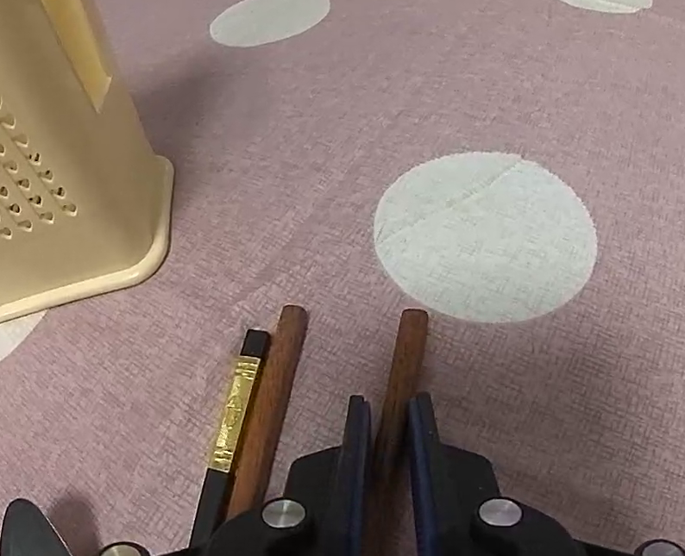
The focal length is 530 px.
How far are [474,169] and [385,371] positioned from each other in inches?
3.14

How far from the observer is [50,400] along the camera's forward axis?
0.150 metres

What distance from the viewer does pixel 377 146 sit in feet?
0.623

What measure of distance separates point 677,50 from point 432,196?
160 mm

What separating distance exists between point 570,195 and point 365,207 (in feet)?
0.225

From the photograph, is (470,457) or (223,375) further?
(223,375)

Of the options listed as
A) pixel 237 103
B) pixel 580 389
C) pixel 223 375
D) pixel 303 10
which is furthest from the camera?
pixel 303 10

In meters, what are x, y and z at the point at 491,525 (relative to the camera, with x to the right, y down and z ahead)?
(0.023, 0.039, 0.074)

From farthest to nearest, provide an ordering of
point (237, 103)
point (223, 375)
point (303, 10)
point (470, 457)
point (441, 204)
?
point (303, 10) → point (237, 103) → point (441, 204) → point (223, 375) → point (470, 457)

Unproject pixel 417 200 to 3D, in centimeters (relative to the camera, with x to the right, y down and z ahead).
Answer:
(2.5, -2.5, 17.1)

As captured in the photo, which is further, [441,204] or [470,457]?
[441,204]

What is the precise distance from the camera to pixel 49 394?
152 millimetres

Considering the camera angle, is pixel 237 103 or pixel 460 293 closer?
pixel 460 293

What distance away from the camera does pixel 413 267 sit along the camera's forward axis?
0.156 meters

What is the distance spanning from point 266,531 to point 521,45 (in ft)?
0.736

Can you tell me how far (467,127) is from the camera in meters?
0.188

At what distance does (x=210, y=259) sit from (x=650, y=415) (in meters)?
0.140

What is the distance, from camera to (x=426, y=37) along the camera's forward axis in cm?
23.1

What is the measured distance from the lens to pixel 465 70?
0.211 metres

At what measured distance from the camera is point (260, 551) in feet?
0.232

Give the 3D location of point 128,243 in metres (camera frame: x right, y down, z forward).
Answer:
(-0.070, -0.011, 0.164)

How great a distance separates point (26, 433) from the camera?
14.5 centimetres

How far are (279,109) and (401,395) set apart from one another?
136mm
